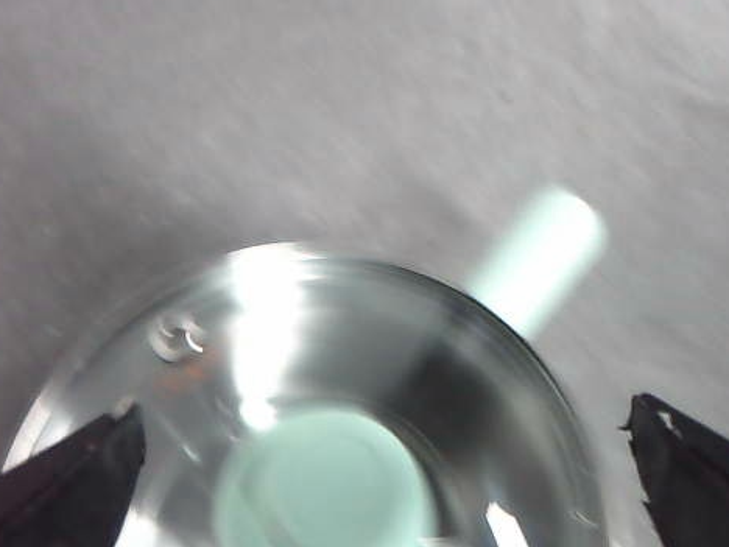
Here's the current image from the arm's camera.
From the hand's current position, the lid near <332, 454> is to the left.
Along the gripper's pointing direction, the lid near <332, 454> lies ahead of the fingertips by 2.9 centimeters.
